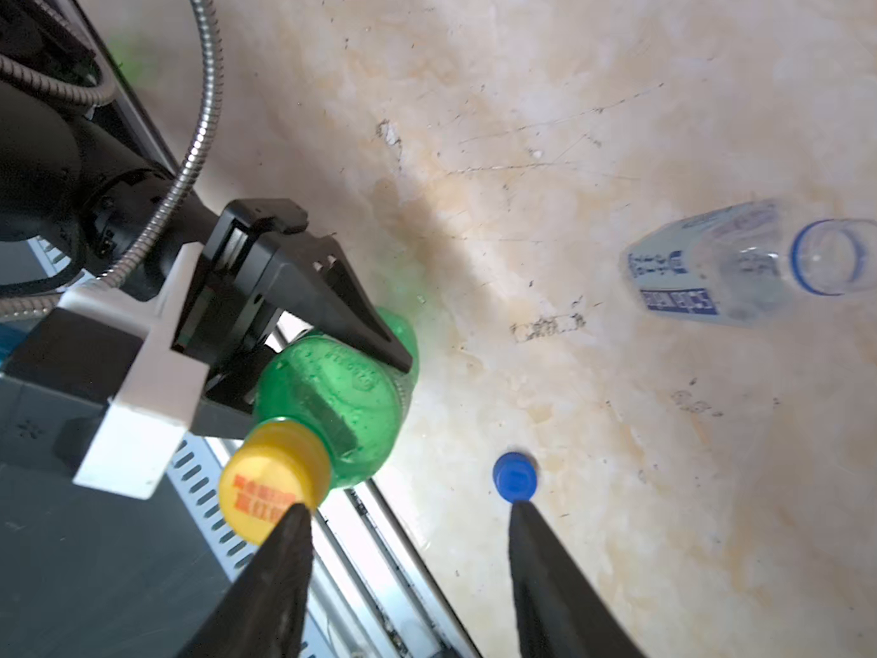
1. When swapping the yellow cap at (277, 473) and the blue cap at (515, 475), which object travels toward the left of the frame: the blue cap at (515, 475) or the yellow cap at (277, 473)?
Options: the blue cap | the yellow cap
the blue cap
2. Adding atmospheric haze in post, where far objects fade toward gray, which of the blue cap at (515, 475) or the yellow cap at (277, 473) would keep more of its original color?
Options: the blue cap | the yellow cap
the yellow cap
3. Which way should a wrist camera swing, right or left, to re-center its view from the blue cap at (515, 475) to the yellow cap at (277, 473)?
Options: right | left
left
